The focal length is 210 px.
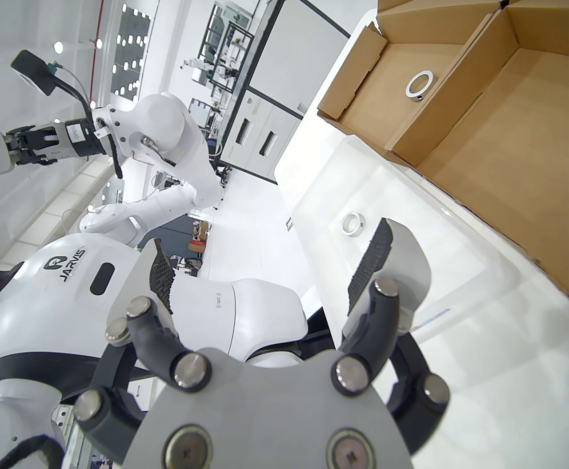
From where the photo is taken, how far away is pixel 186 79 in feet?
17.340

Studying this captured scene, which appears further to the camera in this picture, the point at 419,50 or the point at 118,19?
the point at 118,19

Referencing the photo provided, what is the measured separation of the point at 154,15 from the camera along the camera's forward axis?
4623 mm

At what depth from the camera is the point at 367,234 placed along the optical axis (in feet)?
1.284

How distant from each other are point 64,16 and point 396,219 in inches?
246.97

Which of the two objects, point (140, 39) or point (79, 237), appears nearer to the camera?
point (79, 237)

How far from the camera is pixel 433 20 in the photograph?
1.048ft

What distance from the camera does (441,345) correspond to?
244 mm

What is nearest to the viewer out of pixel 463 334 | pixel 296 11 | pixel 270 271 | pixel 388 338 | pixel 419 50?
pixel 388 338

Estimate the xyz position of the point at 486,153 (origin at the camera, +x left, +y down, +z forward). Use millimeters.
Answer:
(-272, -93, 250)

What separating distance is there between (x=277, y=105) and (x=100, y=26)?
21.153 feet

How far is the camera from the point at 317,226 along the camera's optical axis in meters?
0.486

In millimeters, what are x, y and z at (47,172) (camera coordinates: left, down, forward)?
(4827, -1135, 4330)

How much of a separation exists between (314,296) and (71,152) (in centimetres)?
91.1

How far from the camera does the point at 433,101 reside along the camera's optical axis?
27.2cm

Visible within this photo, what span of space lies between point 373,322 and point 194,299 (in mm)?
457

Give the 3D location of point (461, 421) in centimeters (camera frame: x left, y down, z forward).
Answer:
(-20.7, 21.5, 20.4)

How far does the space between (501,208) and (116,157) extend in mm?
527

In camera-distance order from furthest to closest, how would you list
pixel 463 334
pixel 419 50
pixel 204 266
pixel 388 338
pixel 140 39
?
pixel 140 39 → pixel 204 266 → pixel 419 50 → pixel 463 334 → pixel 388 338

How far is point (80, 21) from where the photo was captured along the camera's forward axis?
149.58 inches

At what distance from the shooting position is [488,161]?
246mm

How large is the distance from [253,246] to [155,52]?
18.526ft

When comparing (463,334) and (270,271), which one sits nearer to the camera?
(463,334)
